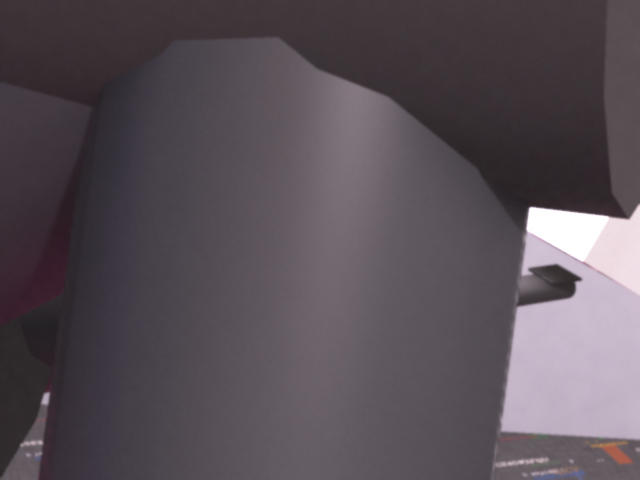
Check whether the distance from the camera to point (373, 238) exceeds 10 centimeters.
[A] No
[B] Yes
[B]
Check whether the distance from the camera to point (355, 2) exceeds 10 centimeters.
[A] No
[B] Yes
[B]
Check whether the distance from the camera to point (509, 418) exceeds 600 centimeters.
[A] Yes
[B] No
[B]
Check whether the distance from the camera to point (12, 61) exceeds 60 centimeters.
[A] No
[B] Yes
[A]
Check whether the distance from the camera to point (427, 172) exceeds 10 centimeters.
[A] Yes
[B] No
[A]
